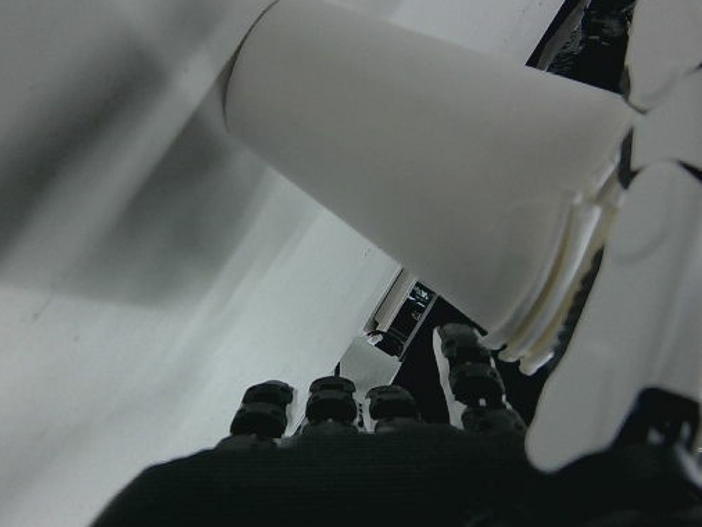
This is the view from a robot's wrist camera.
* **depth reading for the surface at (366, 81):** 15.9 cm
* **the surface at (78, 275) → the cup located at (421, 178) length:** 9.9 cm
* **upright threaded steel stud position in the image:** no upright threaded steel stud in this image
